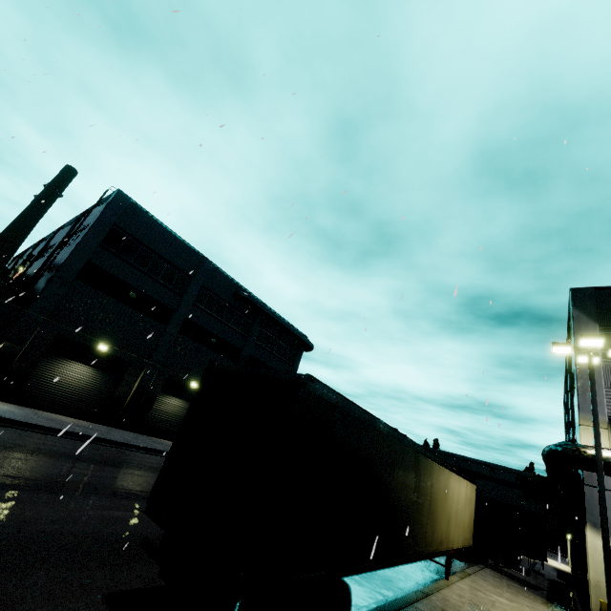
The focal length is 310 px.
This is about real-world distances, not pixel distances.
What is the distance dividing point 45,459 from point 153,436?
47.8 feet

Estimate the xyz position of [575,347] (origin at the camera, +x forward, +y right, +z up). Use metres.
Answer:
(12.98, 11.46, -1.80)

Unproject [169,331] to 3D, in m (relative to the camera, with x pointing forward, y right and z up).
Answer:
(24.64, -10.97, -2.12)

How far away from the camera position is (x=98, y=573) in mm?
5445

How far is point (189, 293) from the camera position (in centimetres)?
2609

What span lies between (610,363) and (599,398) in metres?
1.98

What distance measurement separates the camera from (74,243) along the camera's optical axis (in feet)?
67.5

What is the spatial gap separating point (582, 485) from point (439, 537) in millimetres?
8199

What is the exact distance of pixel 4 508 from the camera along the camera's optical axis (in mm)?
6539

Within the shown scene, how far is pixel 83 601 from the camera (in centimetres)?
464

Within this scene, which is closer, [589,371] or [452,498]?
[452,498]

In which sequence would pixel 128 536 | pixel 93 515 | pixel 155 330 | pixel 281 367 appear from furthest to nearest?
pixel 281 367 > pixel 155 330 > pixel 93 515 > pixel 128 536

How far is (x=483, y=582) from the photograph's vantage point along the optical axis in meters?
13.0

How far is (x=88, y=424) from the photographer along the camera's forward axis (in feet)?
63.0

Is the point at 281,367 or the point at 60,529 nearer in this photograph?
the point at 60,529

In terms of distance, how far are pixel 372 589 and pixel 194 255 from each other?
2483 cm

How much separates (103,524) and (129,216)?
2108 cm

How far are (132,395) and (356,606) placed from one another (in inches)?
802

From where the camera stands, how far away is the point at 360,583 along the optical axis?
356 inches

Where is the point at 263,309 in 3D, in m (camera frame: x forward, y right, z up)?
(31.30, -4.25, -0.44)

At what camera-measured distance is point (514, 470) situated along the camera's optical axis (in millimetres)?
58000

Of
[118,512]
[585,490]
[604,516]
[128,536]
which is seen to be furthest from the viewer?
[585,490]

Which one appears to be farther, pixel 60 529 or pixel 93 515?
pixel 93 515
